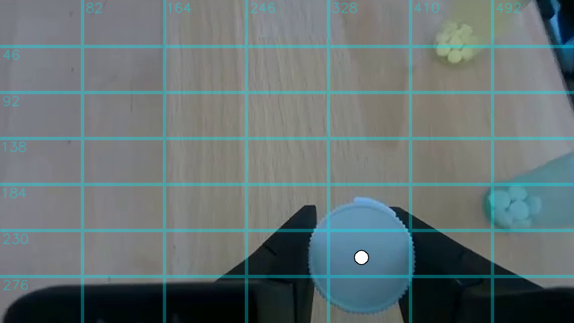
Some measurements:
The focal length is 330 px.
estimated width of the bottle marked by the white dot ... 2.6 centimeters.
